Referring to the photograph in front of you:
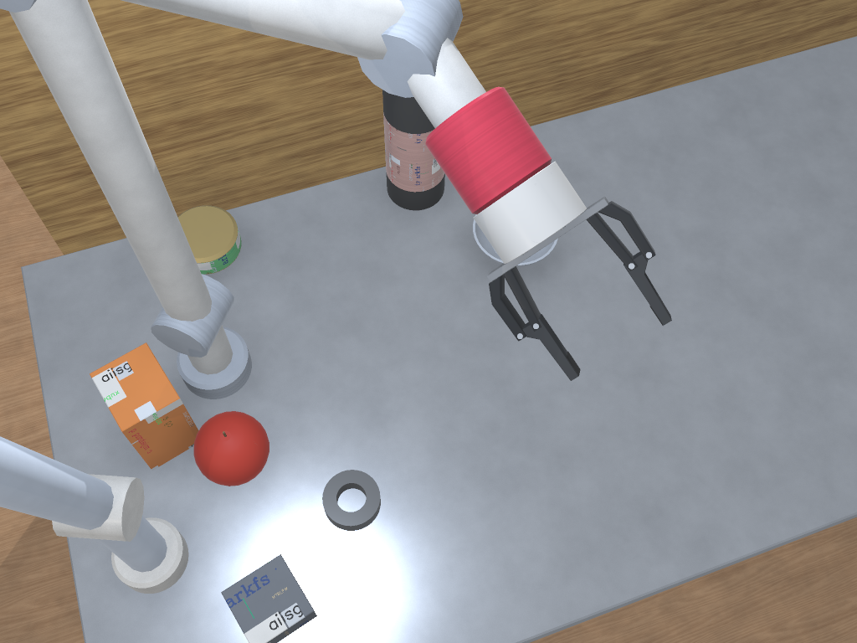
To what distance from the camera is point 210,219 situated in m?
1.11

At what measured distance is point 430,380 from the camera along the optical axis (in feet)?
3.43

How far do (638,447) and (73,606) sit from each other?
3.835 ft

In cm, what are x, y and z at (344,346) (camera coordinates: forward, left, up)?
(106.5, 10.0, -2.9)

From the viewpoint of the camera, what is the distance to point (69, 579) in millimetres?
1679

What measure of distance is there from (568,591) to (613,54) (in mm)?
944

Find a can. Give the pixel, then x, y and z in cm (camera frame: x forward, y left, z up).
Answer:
[211, 237], at (109.4, 26.6, 10.3)

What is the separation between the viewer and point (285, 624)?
884 millimetres

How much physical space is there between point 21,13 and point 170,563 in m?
0.56

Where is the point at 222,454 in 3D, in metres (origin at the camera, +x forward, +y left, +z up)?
(0.925, 0.213, -0.137)

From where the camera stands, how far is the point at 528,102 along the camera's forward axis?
60.49 inches

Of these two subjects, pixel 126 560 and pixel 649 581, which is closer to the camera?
pixel 126 560

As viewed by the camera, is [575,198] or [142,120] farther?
[142,120]

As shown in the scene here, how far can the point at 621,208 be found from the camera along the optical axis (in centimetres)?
67.4

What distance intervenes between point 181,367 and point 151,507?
156mm

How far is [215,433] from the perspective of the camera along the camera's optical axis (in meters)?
0.93

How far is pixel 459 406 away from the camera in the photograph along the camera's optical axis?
1.03m
